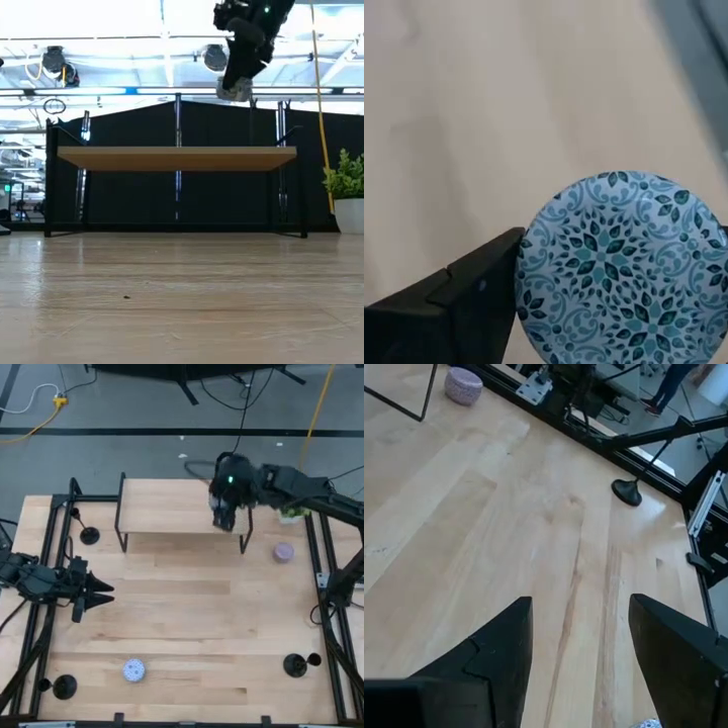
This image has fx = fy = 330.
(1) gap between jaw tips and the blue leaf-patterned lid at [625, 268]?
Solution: around 0.027 metres
